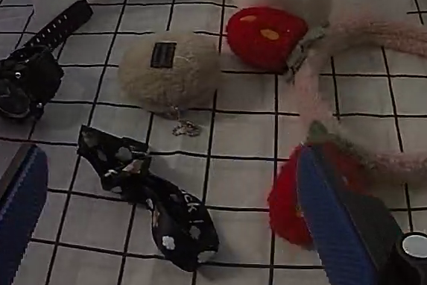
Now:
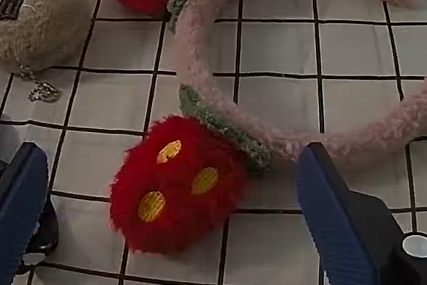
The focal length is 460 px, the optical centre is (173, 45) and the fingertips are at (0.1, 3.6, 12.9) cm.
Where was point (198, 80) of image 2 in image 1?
[325, 116]
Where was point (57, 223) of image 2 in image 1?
[215, 230]
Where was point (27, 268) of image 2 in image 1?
[194, 267]
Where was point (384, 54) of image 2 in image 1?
out of view
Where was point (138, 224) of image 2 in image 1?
[295, 226]
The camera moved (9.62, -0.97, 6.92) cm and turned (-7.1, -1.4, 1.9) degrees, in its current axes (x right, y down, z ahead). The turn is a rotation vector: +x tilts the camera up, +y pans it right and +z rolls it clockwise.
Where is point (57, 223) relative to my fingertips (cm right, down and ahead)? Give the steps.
Match in image 1: (215, 230)
Lens distortion: too large to triangulate
Estimated depth: about 21.8 cm
Right of the camera: about -5.9 cm
Down from the camera: about 9.1 cm
Offset = (right, down, depth) - fingertips = (-5.9, 9.1, 21.8) - (0.1, 3.6, 12.9) = (-6.0, 5.5, 8.9) cm
If I closed now, would that point be between the fingertips? no
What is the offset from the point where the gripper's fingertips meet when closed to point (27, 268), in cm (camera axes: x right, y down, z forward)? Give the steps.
Match in image 1: (194, 267)
Lens distortion: too large to triangulate
Estimated depth: about 20.0 cm
Right of the camera: about -7.2 cm
Down from the camera: about 11.0 cm
Offset = (right, down, depth) - fingertips = (-7.2, 11.0, 20.0) - (0.1, 3.6, 12.9) = (-7.3, 7.4, 7.1) cm
If I closed now, would that point be between the fingertips? no
